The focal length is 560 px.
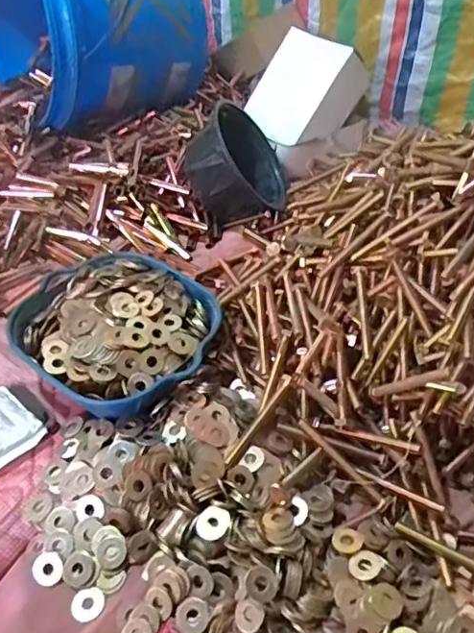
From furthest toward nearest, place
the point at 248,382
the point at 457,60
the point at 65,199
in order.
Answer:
the point at 457,60 → the point at 65,199 → the point at 248,382

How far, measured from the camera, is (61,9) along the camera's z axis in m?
0.729

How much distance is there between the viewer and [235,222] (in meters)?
0.784

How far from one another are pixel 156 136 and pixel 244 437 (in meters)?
0.529

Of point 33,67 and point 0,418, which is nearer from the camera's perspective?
point 0,418

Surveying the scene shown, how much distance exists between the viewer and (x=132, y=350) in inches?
20.93

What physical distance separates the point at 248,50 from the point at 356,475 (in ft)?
2.822

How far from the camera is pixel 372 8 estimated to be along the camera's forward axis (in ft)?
3.149

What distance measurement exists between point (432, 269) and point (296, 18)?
709 millimetres

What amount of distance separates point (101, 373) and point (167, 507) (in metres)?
0.135

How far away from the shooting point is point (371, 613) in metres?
0.406

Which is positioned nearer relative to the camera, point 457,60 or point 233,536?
point 233,536

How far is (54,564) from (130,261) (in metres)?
0.318

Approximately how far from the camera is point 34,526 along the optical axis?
1.591 feet

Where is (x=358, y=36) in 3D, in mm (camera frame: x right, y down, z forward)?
(222, -512, 1006)

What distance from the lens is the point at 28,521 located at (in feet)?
1.595

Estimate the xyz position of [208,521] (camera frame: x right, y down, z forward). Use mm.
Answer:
(-23, 168, 460)

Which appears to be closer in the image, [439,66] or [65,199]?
[65,199]

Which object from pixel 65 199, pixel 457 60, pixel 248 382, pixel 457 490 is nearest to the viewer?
pixel 457 490

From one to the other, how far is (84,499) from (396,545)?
270 millimetres

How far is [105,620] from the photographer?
44.0cm

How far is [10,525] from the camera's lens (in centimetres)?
48.3

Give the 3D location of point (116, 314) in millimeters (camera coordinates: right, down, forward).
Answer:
(-121, -2, 562)
